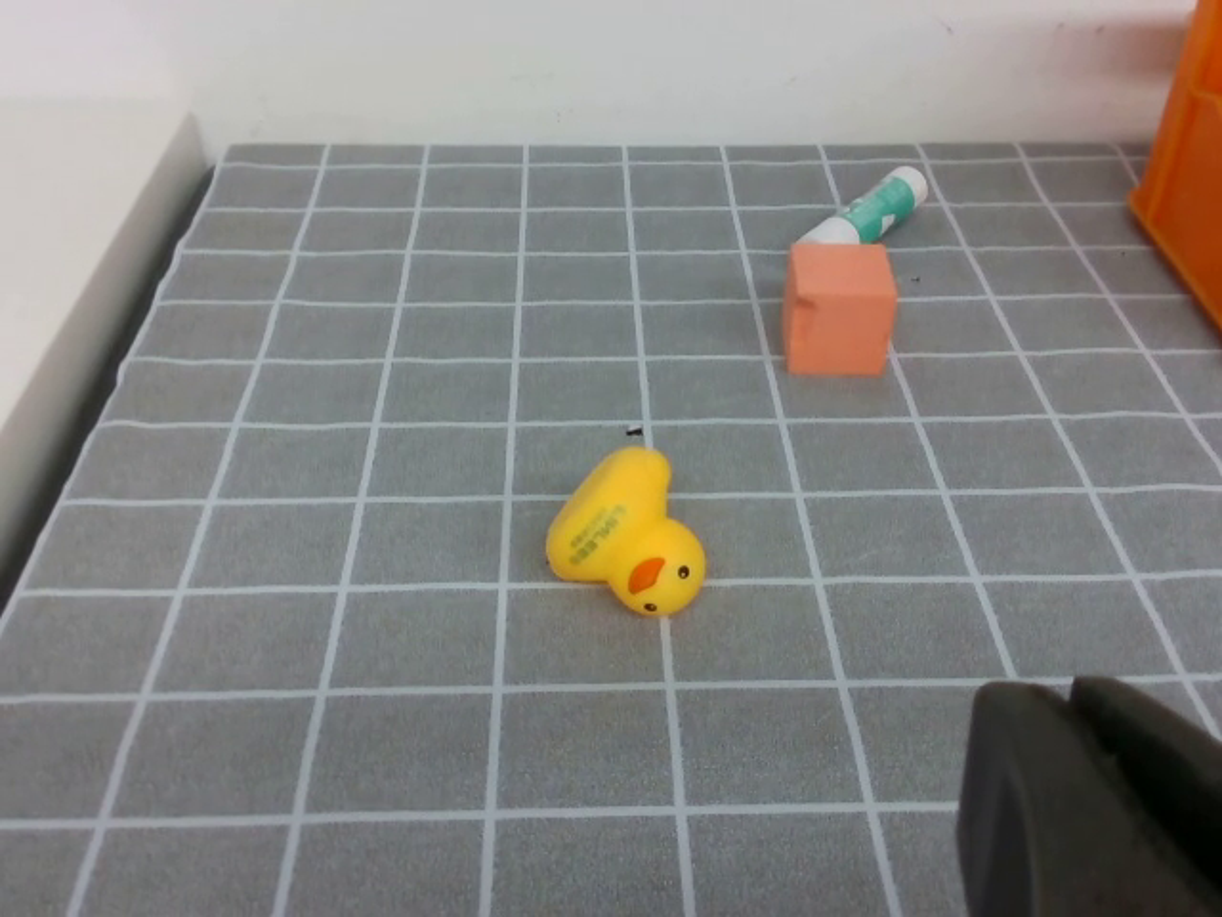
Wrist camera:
<question>will need to grip the rubber duck seen at (625, 541), how wide is it
Use inches.</question>
<answer>1.7 inches</answer>
<question>If you stretched a string from the holder seen at (1194, 161) straight to the rubber duck seen at (625, 541), how long would it be? Use inches.</question>
<answer>12.5 inches</answer>
